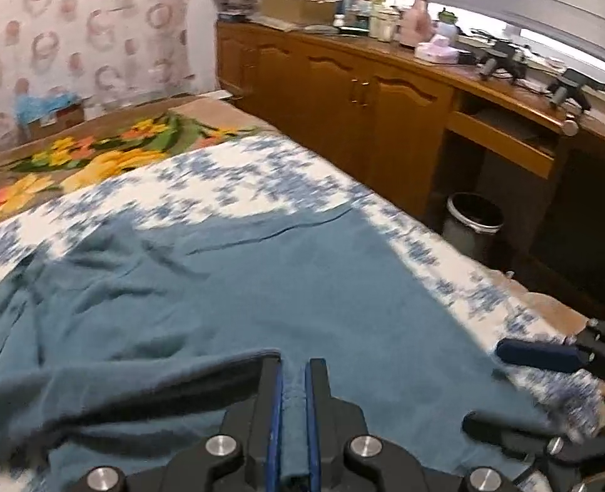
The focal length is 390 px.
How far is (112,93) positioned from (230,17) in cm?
76.3

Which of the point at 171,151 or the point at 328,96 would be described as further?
the point at 328,96

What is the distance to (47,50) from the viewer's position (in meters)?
1.397

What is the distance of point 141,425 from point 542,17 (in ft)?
5.542

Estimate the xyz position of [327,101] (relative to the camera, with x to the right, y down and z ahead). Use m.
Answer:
(0.106, -0.609, 1.540)

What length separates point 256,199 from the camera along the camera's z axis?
0.360 meters

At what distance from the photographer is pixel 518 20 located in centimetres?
117.1

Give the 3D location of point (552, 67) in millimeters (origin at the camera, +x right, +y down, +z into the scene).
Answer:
(924, -679, 1091)

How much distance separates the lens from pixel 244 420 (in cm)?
8.6

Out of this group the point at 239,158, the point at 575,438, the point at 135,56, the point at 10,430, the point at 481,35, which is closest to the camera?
the point at 10,430

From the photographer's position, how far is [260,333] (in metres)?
0.236

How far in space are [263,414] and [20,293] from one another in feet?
0.848

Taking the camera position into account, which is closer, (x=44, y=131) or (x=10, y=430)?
(x=10, y=430)

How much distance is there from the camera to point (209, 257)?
0.948 ft

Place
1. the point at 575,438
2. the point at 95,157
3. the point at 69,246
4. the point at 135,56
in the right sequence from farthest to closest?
the point at 135,56
the point at 95,157
the point at 69,246
the point at 575,438

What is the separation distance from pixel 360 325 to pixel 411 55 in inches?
51.83

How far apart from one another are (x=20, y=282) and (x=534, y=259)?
0.903 m

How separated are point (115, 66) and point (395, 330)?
2.025 meters

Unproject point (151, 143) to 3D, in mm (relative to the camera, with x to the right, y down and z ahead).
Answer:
(-455, -316, 1078)

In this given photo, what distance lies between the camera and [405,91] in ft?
4.038

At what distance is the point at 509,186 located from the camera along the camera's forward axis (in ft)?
4.373

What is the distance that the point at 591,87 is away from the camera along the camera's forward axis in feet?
3.205

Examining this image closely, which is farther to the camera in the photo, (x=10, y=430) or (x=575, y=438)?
(x=575, y=438)
